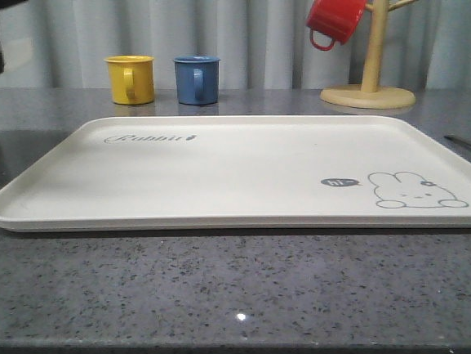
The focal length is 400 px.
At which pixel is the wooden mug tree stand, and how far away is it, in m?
(368, 95), 0.662 m
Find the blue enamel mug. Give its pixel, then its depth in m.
(196, 76), 0.604 m
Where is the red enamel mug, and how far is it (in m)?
(337, 20), 0.605 m
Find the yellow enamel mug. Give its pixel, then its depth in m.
(131, 77), 0.600 m
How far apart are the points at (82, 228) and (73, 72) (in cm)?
67.6
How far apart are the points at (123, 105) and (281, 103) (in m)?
0.304
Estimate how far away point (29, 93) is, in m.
0.775
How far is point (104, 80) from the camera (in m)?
0.767
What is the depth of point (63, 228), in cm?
26.0
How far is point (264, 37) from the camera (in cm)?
78.3
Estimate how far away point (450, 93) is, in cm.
77.8
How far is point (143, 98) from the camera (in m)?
0.633
